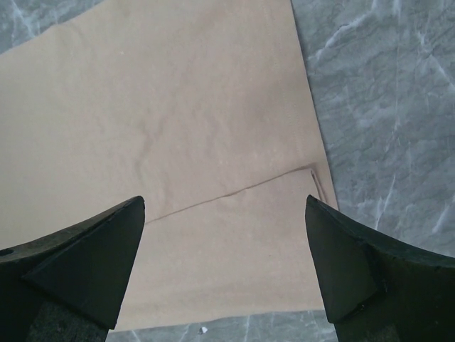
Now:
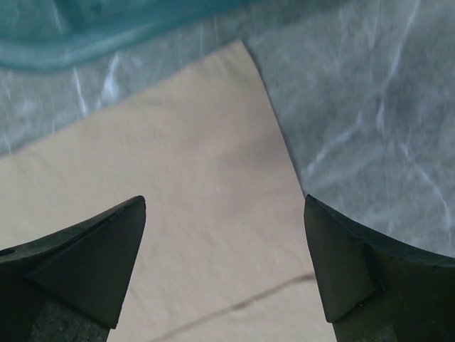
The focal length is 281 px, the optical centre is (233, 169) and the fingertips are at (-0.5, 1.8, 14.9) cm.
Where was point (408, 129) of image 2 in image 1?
[427, 16]
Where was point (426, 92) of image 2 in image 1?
out of view
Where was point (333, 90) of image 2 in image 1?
out of view
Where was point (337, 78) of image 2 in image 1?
out of view
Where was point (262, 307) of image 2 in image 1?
[254, 197]
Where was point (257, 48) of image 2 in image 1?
out of view
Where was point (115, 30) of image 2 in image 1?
out of view
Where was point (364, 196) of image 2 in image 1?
[371, 88]
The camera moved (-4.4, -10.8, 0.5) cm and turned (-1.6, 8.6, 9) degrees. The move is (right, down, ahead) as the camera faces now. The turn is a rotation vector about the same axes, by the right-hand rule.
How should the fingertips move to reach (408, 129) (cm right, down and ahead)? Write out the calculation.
Same point in image 1: (427, 16)
Lens distortion: small
With the camera's turn undone = (427, 16) rotated by (1.6, -8.6, -9) degrees = (349, -5)
Shift in y = -5 - 129 = -134 px
Pixels from centre = -5 - 169 = -174 px
Depth = (focal length * move down - pixels from centre * move ahead) / shift = (281 * (-10.8) - (-174) * 0.5) / (-134) = (-3034.8 - (-87)) / (-134) = -2947.8 / (-134) = 22.0 cm
Right of the camera ≈ 14.0 cm
Down from the camera ≈ -3.2 cm
From the fingertips = (right, down, depth) - fingertips = (14.0, -3.2, 22.0) - (-0.5, 1.8, 14.9) = (14.5, -5.0, 7.1) cm
Between the fingers? no
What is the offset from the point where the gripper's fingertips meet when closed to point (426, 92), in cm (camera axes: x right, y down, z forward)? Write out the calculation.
Same point in image 1: out of view, so can't triangulate
Estimated depth ≈ 21.0 cm
Right of the camera ≈ 14.7 cm
Down from the camera ≈ -5.9 cm
From the fingertips = (right, down, depth) - fingertips = (14.7, -5.9, 21.0) - (-0.5, 1.8, 14.9) = (15.2, -7.7, 6.1) cm
Between the fingers? no
